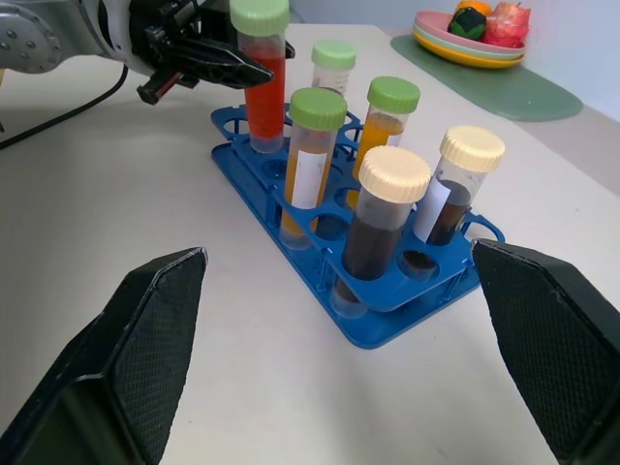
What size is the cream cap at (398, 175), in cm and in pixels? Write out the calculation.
True size ≈ 3.3 cm
Opposite edges: (361, 163), (428, 185)
Size in the image = √((428 - 361)² + (185 - 163)²) = 71 px
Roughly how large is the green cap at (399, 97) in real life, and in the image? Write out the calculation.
True size ≈ 3.3 cm
Opposite edges: (369, 88), (417, 102)
Size in the image = √((417 - 369)² + (102 - 88)²) = 50 px
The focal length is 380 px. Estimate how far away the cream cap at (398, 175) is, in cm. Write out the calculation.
Distance from the camera = focal length · true size / size in the image = 380 · 3.3 / 71 = 17.7 cm
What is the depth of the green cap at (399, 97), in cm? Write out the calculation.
Distance from the camera = focal length · true size / size in the image = 380 · 3.3 / 50 = 25.1 cm
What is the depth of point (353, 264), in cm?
22.3
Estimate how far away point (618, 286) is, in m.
0.31
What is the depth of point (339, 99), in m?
0.23
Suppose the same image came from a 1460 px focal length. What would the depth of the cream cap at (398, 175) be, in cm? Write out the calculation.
Distance from the camera = focal length · true size / size in the image = 1460 · 3.3 / 71 = 67.9 cm
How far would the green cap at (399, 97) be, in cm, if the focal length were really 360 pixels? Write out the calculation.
Distance from the camera = focal length · true size / size in the image = 360 · 3.3 / 50 = 23.8 cm
